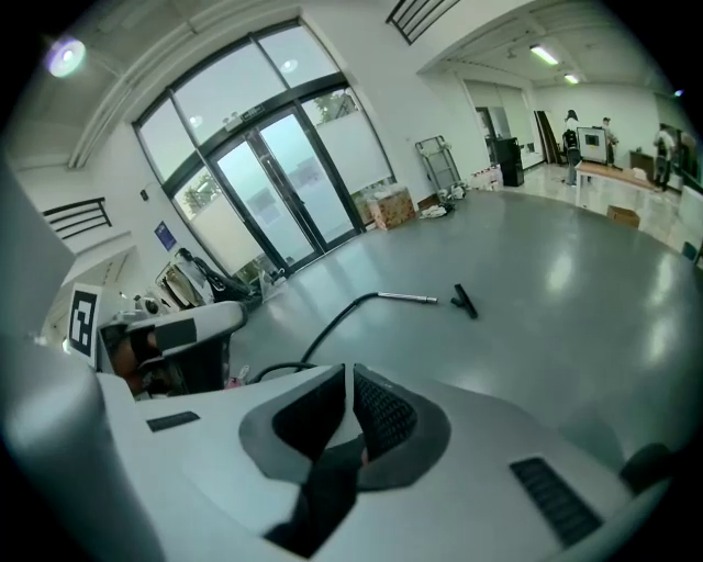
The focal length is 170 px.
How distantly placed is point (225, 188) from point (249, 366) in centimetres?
251.4

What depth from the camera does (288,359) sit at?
126.0 cm

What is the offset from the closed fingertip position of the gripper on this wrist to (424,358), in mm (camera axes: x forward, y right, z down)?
(711, 409, 348)

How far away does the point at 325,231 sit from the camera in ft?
8.901

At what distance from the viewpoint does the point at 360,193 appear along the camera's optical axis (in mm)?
2597

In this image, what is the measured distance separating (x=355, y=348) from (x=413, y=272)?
0.825 m

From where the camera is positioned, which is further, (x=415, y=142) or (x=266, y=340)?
(x=415, y=142)

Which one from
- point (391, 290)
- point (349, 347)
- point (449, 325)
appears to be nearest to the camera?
point (449, 325)

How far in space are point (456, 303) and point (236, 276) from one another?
10.734 ft

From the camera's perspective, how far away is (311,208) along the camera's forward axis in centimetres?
248.9

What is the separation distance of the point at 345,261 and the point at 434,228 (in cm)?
123.1

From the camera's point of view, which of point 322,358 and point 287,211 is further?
point 287,211

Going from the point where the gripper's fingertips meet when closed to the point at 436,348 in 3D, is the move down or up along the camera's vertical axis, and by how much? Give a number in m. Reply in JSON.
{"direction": "down", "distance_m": 0.299}

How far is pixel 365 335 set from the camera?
3.726 feet

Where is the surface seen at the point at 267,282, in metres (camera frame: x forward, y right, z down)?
(2.365, -1.254, -0.030)

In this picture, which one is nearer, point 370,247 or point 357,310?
point 357,310

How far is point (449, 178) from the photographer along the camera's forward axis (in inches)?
92.50

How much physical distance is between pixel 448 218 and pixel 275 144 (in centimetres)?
269.6

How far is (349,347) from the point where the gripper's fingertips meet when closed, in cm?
107.1

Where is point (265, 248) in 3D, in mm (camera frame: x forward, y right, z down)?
(2547, -1408, -597)

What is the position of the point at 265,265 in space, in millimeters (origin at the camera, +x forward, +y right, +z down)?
(2722, -1492, -343)

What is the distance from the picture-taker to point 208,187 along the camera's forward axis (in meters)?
1.887

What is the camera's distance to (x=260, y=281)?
7.601ft

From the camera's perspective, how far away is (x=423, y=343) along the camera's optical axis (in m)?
0.891

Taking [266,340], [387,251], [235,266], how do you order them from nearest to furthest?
[266,340], [387,251], [235,266]

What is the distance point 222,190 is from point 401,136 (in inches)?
113.27

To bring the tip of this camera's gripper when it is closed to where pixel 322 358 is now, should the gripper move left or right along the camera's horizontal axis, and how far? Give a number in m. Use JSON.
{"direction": "left", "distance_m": 0.194}
